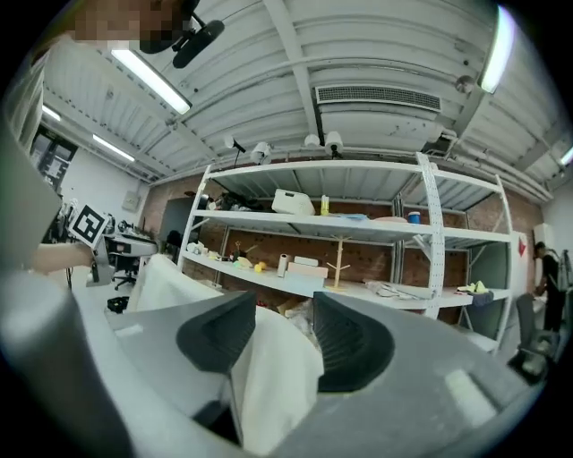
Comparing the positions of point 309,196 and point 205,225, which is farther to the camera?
point 205,225

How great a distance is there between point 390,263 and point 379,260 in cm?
12.5

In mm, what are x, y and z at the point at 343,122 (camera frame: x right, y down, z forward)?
(620, -1065, 1123)

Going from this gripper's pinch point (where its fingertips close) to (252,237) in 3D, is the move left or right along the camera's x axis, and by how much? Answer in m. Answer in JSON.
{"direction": "left", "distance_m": 0.378}

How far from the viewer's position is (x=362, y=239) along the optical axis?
1118 millimetres

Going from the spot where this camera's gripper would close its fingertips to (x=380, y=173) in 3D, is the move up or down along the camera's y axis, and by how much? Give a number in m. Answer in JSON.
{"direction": "up", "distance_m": 0.439}

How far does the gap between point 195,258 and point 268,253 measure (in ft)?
2.514

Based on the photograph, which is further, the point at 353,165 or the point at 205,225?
the point at 205,225

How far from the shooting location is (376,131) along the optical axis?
1.090 metres

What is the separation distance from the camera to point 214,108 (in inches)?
54.04

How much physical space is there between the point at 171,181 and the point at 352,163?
411.6 centimetres

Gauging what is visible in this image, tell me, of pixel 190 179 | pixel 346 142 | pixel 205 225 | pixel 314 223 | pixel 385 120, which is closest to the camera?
pixel 314 223

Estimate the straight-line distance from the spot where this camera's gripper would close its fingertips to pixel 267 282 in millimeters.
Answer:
738

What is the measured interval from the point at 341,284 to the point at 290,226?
592 millimetres

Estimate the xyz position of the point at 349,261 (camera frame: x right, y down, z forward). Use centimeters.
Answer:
(65.4, 34.9, 122.8)

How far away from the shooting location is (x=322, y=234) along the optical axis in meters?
1.230

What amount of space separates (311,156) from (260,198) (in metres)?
0.884

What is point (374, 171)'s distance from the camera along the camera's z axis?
823 mm

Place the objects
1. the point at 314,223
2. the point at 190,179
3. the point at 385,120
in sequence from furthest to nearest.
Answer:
the point at 190,179
the point at 385,120
the point at 314,223

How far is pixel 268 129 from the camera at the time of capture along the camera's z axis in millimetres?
1711

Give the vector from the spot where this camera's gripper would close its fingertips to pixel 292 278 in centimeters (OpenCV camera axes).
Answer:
(6.3, 26.9, 68.8)

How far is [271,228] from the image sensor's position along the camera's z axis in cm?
134.6

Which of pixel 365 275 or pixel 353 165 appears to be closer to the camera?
pixel 353 165

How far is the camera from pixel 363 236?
3.184ft

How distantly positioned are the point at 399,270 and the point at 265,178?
1.519 metres

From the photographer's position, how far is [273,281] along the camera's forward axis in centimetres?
77.2

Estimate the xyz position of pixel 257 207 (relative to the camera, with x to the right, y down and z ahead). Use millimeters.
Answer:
(-194, -138, 1000)
